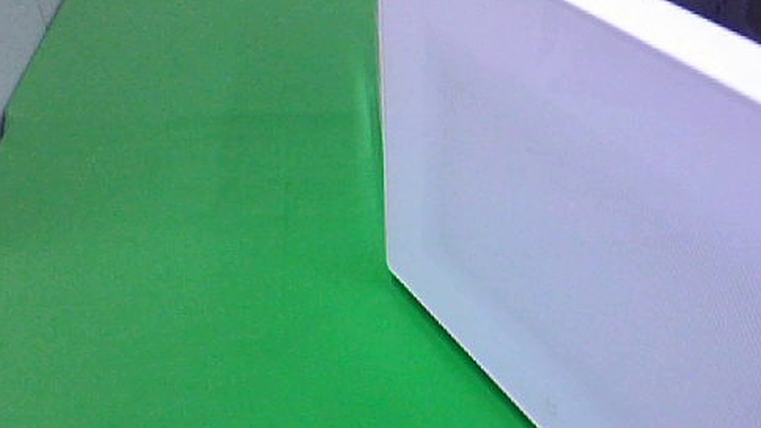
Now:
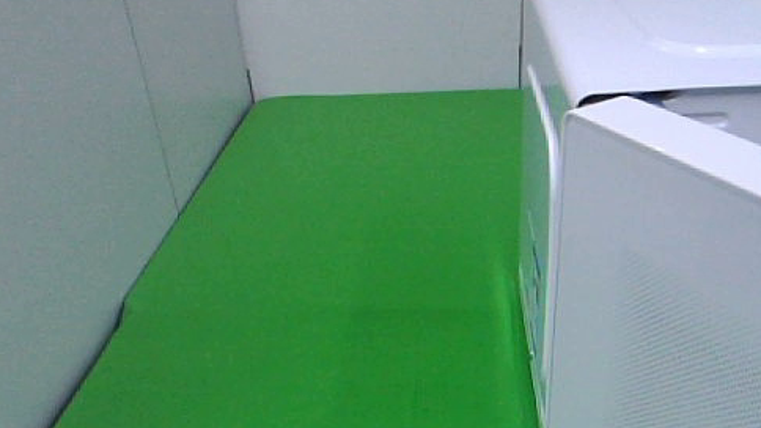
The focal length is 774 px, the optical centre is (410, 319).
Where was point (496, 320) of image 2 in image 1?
[356, 122]
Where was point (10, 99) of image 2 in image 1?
out of view
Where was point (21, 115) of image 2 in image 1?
out of view
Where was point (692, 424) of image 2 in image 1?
[472, 162]
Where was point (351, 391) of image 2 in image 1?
[229, 185]
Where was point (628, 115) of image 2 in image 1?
out of view
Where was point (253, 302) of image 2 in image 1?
[132, 111]
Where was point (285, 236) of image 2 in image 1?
[157, 49]
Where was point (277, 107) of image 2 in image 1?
out of view
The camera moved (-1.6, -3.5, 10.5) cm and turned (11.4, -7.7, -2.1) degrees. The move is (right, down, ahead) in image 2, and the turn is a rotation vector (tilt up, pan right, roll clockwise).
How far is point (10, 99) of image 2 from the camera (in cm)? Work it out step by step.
In image 1: out of view, so can't triangulate
Depth ~ 50.9 cm
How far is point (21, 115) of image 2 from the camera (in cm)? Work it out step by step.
In image 1: out of view, so can't triangulate
Depth ~ 52.1 cm
